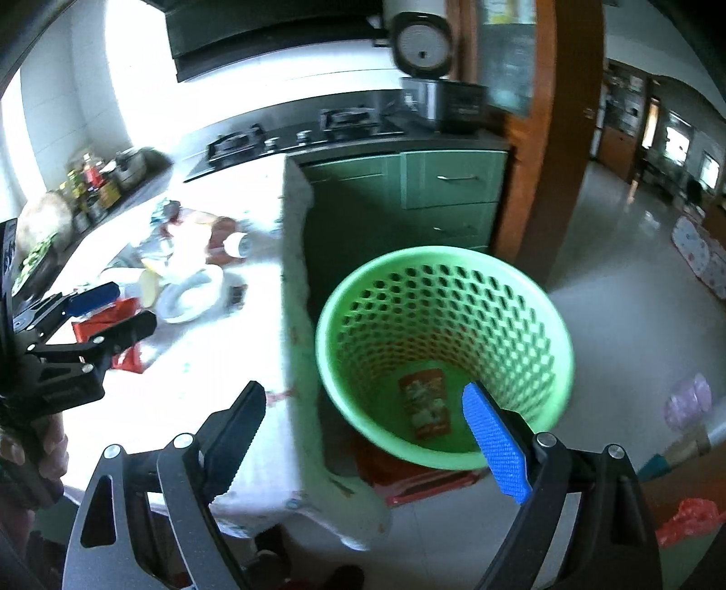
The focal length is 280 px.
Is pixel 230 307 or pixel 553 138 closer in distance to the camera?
pixel 230 307

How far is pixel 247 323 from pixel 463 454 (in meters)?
0.24

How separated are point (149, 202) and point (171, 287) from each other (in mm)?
581

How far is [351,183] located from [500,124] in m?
0.64

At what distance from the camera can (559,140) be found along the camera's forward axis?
2.006ft

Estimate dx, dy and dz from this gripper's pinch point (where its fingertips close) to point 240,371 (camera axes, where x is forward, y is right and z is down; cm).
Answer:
(10.7, -11.3, 2.2)

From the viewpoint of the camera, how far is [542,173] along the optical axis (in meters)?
0.71

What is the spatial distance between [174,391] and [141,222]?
56.3cm

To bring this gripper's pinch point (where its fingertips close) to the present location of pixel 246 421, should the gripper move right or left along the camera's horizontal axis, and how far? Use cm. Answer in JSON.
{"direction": "left", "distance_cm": 4.2}

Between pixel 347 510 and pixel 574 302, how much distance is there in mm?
1554

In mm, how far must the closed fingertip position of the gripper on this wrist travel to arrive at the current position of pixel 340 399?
110

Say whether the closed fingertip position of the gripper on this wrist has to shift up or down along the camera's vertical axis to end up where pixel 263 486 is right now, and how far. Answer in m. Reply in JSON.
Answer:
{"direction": "down", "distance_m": 0.095}

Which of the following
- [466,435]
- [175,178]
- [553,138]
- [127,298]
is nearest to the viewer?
[127,298]

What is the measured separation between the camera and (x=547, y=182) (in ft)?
2.41

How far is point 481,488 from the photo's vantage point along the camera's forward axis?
730 millimetres

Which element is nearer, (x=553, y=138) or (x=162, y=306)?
(x=162, y=306)

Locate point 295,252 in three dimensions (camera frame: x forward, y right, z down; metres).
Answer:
(0.435, -0.107, -0.090)

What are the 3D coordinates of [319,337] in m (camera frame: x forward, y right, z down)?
(0.275, -0.042, 0.028)

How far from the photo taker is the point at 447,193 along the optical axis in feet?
2.86

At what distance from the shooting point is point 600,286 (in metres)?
1.26

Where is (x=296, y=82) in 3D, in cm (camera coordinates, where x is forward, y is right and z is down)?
(88.5, -28.3, -97.4)

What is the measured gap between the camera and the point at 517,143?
2.454ft

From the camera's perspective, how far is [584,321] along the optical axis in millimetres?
1122

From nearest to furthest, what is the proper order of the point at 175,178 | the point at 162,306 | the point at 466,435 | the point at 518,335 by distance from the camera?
the point at 162,306
the point at 518,335
the point at 466,435
the point at 175,178

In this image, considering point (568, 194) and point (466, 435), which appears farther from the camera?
point (568, 194)

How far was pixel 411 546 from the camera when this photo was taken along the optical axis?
62.9 centimetres

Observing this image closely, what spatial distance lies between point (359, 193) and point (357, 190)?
0.041 feet
